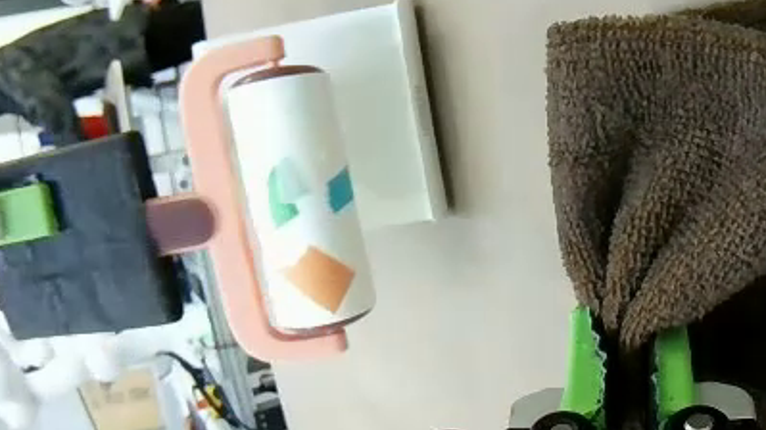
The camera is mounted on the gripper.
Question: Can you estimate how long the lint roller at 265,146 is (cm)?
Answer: 12.8cm

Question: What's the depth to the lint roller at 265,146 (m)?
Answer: 0.257m

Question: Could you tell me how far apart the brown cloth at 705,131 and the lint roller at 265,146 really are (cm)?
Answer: 17.7cm

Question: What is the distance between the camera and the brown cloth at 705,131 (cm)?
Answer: 13.5cm

